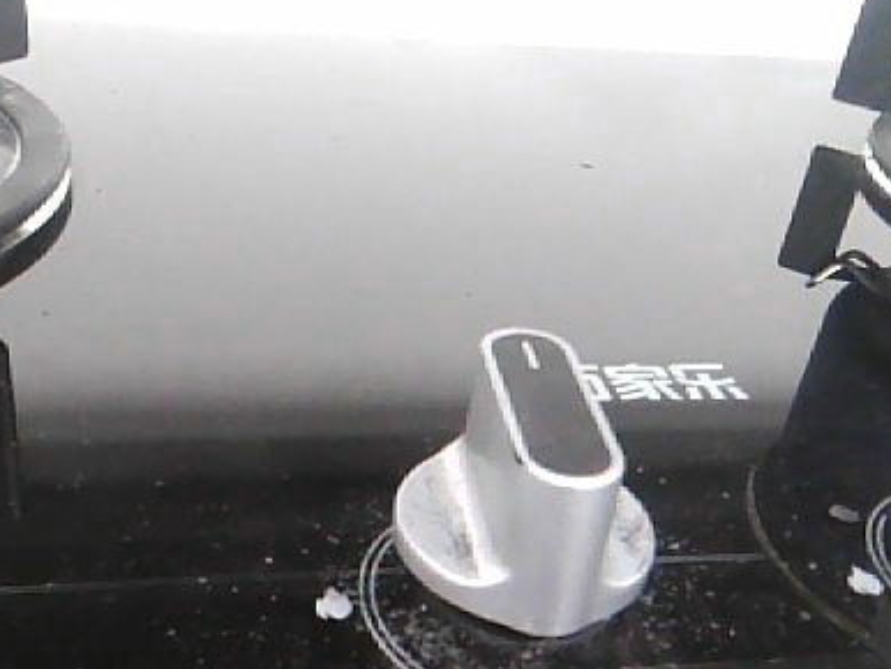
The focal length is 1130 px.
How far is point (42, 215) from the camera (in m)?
0.307
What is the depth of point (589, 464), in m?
0.167
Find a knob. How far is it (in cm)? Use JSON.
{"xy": [520, 527], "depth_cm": 17.3}
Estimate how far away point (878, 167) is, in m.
0.385
